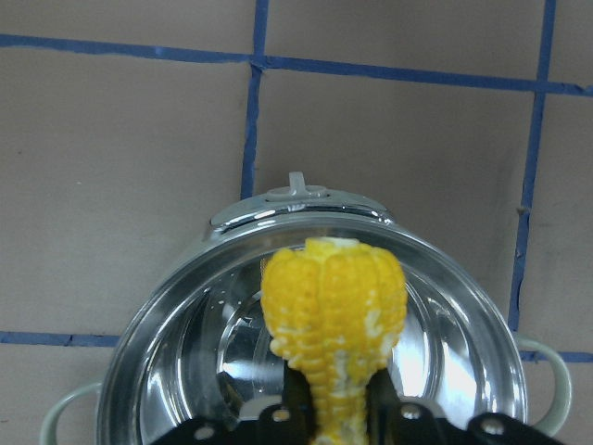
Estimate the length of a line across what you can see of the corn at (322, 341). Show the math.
True span ~ 3.9 cm
Endpoints: (271, 341), (397, 341)
Apparent span = 397 - 271 = 126 px
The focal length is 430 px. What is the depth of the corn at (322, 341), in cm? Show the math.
Depth = focal length * true span / apparent span = 430 * 3.9 / 126 = 13.3 cm
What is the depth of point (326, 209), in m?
0.24
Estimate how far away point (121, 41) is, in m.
0.34
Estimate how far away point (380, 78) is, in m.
0.35
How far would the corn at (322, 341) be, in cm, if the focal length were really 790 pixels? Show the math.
Depth = focal length * true span / apparent span = 790 * 3.9 / 126 = 24.5 cm
